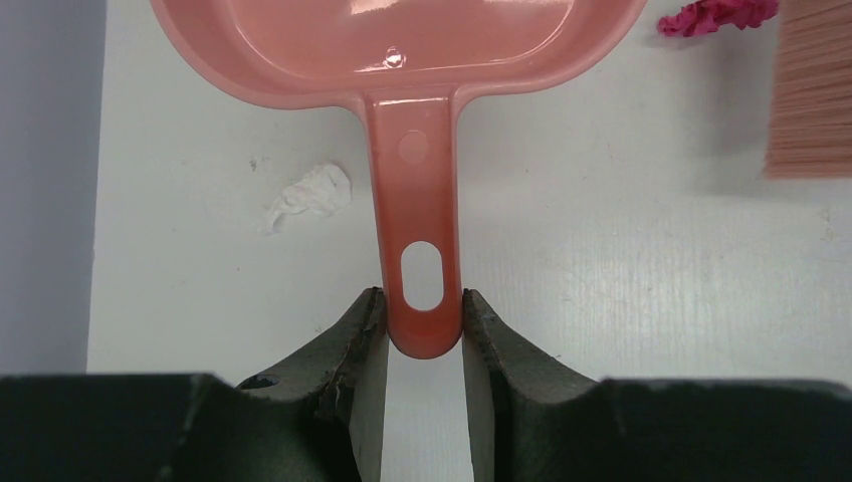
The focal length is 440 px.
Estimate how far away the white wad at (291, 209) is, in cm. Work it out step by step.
Actual span ≈ 8.2 cm
Endpoints: (260, 229), (346, 176)
Apparent span = √((346 − 260)² + (229 − 176)²) = 101 px
Distance from the camera = focal length × actual span ÷ apparent span = 440 × 8.2 ÷ 101 = 35.7 cm
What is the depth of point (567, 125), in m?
0.298
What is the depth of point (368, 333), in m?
0.101
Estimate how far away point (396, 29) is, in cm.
13.2
